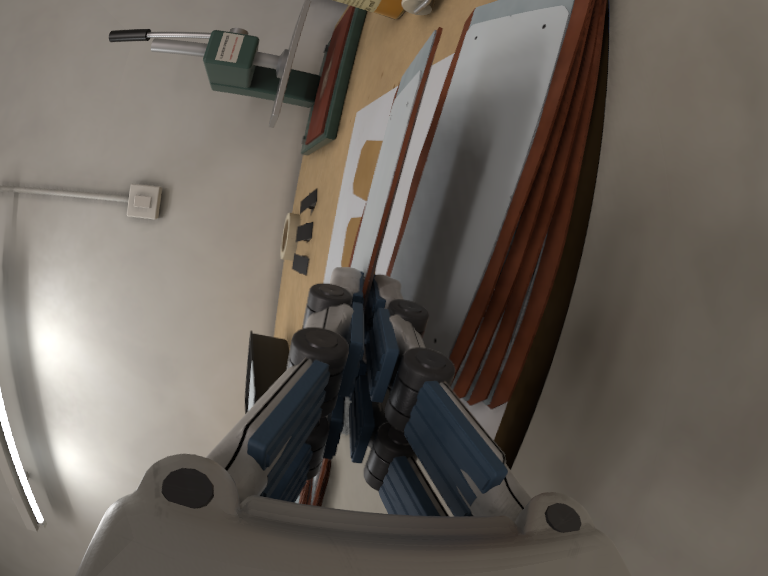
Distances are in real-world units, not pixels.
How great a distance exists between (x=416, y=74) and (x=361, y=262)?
0.09 meters

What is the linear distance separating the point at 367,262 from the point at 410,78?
0.09 m

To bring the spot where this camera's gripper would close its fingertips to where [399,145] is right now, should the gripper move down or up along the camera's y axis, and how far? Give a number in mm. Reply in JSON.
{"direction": "up", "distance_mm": 74}

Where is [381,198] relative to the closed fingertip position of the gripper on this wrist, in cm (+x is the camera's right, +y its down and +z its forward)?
(1.0, -5.8, 0.3)

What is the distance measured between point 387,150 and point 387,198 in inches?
2.12

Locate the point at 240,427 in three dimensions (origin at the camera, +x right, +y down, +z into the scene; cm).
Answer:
(-2.7, 2.6, 6.2)

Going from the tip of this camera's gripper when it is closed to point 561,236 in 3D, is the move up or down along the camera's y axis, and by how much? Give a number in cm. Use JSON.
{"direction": "up", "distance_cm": 4.4}

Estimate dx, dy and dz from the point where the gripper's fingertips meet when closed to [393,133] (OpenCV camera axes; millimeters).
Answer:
(16, -94, 16)

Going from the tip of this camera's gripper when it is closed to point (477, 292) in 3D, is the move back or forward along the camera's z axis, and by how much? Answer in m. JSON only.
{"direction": "forward", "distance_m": 0.044}

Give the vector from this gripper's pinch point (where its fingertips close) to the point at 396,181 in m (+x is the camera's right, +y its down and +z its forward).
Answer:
(0.016, -0.057, -0.027)

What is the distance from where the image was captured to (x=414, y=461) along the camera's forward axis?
0.10 metres

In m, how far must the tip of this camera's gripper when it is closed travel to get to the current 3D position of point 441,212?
0.12

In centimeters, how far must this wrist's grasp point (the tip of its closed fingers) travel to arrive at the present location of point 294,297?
64.8

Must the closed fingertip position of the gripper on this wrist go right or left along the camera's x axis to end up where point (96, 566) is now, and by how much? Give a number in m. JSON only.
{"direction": "left", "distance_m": 0.021}

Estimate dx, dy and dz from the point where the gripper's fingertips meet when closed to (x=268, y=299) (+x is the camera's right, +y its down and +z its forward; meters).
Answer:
(-0.318, 0.012, 0.873)

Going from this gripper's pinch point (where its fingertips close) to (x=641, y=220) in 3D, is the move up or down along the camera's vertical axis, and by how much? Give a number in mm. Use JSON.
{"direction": "up", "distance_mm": 48}

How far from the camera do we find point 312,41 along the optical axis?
87.3 cm

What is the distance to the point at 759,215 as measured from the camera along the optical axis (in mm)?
73

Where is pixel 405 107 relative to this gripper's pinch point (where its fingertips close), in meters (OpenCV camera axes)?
(0.020, -0.095, -0.008)

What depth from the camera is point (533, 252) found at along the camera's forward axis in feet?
0.53
